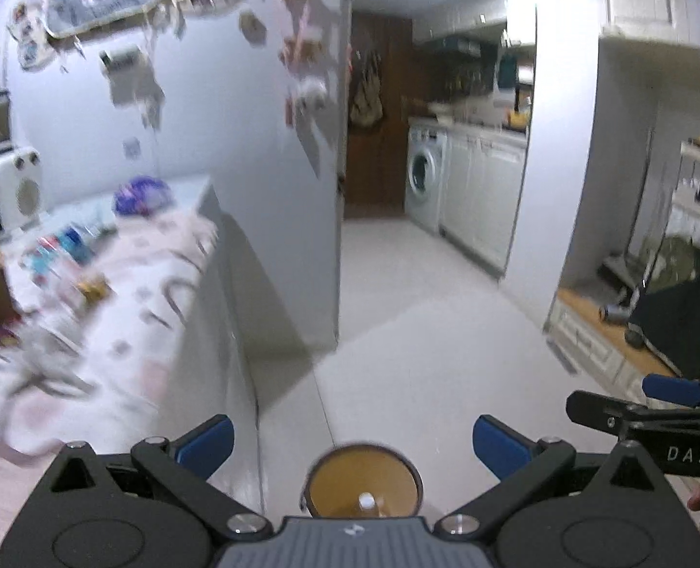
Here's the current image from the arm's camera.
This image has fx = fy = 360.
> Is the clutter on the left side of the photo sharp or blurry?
The clutter on the left looks blurry.
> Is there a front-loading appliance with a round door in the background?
Yes, there is
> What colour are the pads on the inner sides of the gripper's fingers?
Dark blue
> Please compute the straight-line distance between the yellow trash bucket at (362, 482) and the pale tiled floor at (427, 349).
Roughly 79.8 cm
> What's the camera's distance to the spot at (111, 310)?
Roughly 31.6 cm
